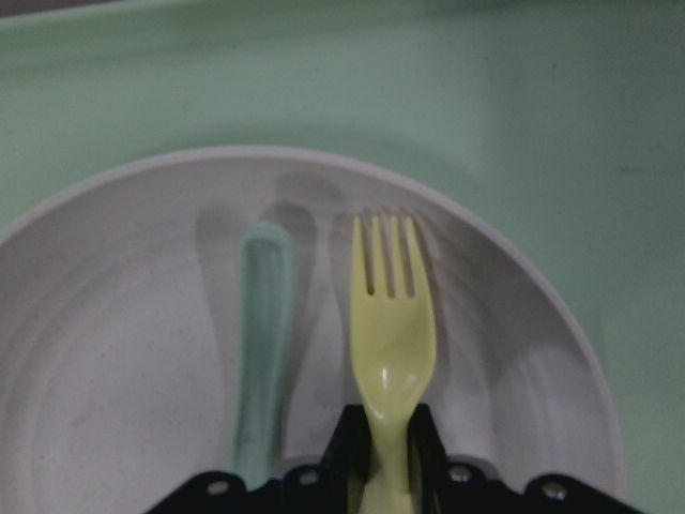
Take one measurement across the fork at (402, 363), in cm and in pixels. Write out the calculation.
Actual size ≈ 2.3 cm
Edges: (353, 365), (434, 363)
Size in pixels = √((434 − 353)² + (365 − 363)²) = 81 px
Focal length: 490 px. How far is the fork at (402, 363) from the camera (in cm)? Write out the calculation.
Depth = focal length × actual size ÷ size in pixels = 490 × 2.3 ÷ 81 = 13.9 cm
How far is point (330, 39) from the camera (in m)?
0.143
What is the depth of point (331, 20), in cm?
14.3
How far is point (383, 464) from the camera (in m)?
0.142
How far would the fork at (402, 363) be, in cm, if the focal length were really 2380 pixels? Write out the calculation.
Depth = focal length × actual size ÷ size in pixels = 2380 × 2.3 ÷ 81 = 67.6 cm
